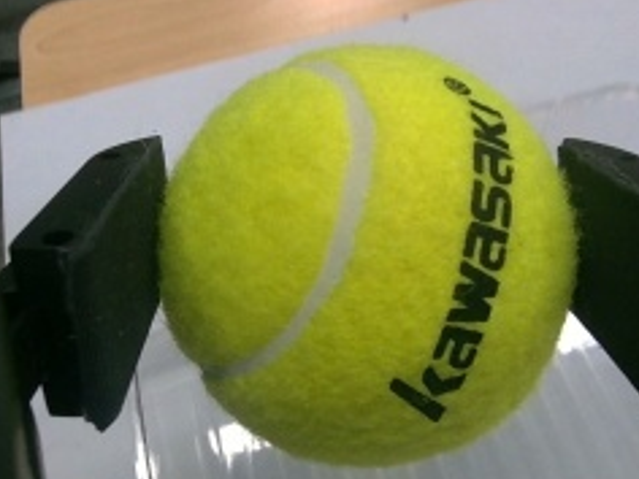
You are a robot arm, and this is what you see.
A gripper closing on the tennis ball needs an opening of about 7 cm.
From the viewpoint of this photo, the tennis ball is 8 cm away.
